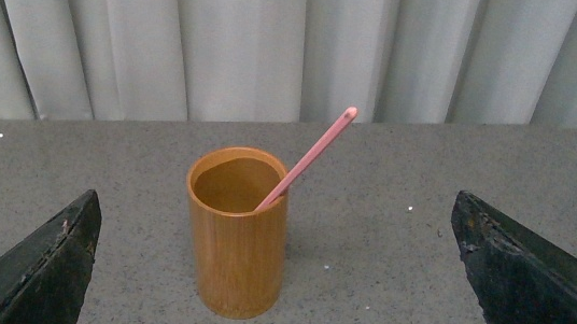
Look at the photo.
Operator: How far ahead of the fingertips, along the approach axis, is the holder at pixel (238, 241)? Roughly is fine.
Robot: Approx. 6 in
